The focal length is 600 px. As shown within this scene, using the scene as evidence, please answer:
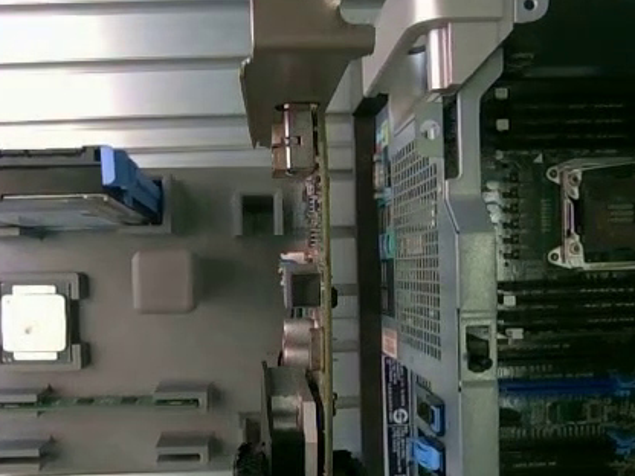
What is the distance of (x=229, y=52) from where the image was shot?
0.424 meters

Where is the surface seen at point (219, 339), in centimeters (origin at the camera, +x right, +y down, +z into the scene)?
(-6.8, 7.0, 40.8)

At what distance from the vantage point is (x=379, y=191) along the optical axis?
0.400 metres

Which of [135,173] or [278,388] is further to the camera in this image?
[135,173]

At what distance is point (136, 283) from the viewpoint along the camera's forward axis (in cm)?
26.7

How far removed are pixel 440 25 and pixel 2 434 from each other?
368mm

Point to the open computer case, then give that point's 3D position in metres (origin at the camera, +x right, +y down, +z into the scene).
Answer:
(434, 269), at (0.055, 0.015, 0.292)

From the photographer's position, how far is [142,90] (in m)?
0.417

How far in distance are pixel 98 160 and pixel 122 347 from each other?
182mm

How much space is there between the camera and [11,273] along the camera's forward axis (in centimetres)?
39.0

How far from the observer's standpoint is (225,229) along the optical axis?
0.411 meters

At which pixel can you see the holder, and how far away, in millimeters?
[112,376], 397 millimeters

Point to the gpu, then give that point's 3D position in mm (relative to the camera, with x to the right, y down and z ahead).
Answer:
(313,298), at (-1, 15, 148)

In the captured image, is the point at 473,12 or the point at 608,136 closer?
the point at 473,12

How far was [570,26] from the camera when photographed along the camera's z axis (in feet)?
1.048

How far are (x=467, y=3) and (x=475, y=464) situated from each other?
0.194 metres

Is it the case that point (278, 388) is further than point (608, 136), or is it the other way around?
point (608, 136)

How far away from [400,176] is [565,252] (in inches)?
5.56

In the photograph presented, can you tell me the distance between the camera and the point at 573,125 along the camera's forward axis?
0.423 m

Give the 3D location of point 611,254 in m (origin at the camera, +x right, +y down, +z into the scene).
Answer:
(0.198, 0.012, 0.422)
